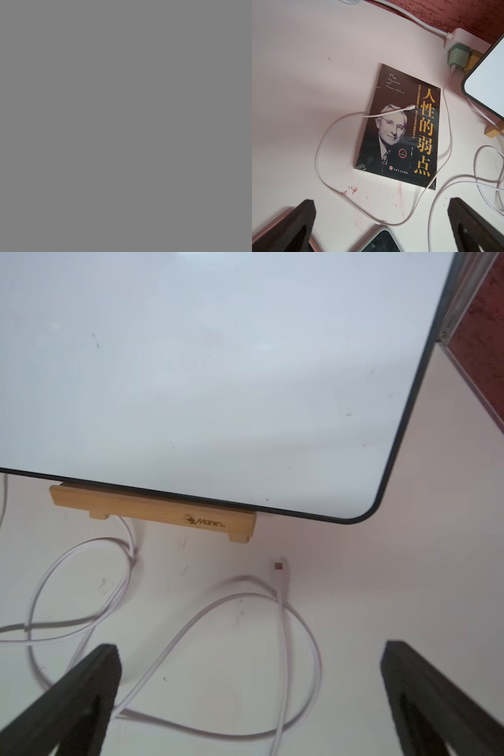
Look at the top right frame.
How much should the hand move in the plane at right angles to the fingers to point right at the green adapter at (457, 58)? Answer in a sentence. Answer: The gripper is lined up with the green adapter at (457, 58) once it moves 19.3 cm to the right and 6.8 cm up.
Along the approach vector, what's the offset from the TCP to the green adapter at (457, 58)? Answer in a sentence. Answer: Moving straight along its axis, the tool tip reaches the level of the green adapter at (457, 58) after 33.2 cm.
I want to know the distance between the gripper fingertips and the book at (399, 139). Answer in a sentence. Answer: From the fingertips, the distance to the book at (399, 139) comes to 16.5 cm.
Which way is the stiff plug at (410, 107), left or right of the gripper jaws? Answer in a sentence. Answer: The side of the gripper that the stiff plug at (410, 107) is on is the right.
